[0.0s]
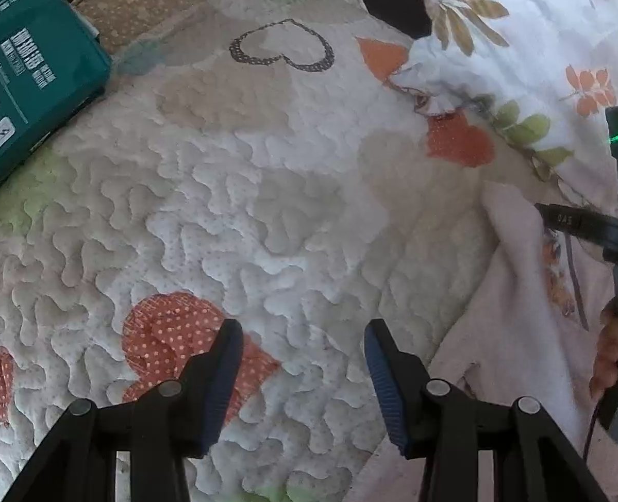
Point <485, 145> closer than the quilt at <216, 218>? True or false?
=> false
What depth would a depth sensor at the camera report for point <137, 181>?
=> 183 millimetres
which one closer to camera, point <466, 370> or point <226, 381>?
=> point <226, 381>
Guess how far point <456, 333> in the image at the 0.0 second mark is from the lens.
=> 193 millimetres
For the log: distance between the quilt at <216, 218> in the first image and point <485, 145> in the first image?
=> 276 millimetres
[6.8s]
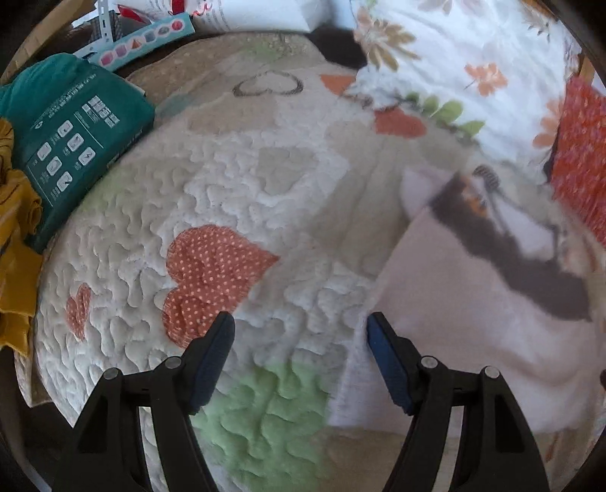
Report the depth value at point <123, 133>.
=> 189 millimetres
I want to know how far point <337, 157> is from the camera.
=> 221 millimetres
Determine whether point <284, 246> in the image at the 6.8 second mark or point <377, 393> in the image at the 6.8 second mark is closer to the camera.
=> point <377, 393> in the image at the 6.8 second mark
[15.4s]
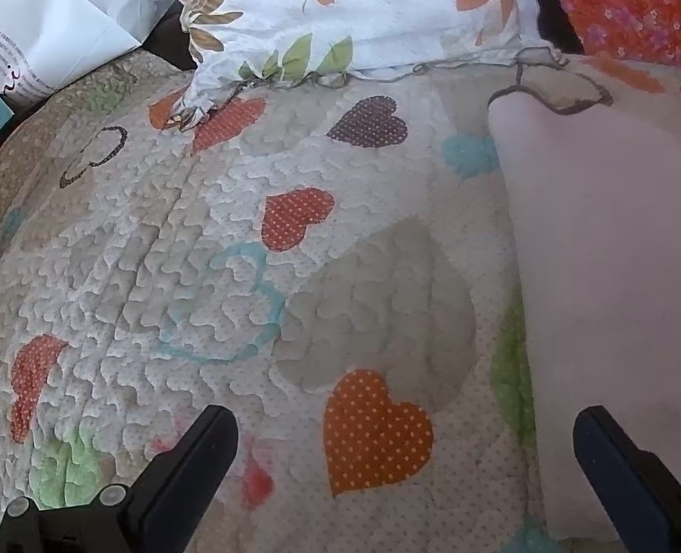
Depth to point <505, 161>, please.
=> 229 millimetres
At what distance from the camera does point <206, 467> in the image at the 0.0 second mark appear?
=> 125 millimetres
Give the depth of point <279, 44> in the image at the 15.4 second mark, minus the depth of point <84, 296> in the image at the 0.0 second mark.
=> 238 millimetres
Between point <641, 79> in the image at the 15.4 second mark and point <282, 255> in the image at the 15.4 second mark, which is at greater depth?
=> point <641, 79> in the image at the 15.4 second mark
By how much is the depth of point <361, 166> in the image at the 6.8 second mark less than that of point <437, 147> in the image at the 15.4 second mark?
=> 80 millimetres
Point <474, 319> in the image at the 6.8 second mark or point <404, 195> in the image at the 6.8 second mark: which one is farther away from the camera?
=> point <404, 195> in the image at the 6.8 second mark
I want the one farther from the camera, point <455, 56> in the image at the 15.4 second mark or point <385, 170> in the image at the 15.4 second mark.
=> point <455, 56> in the image at the 15.4 second mark
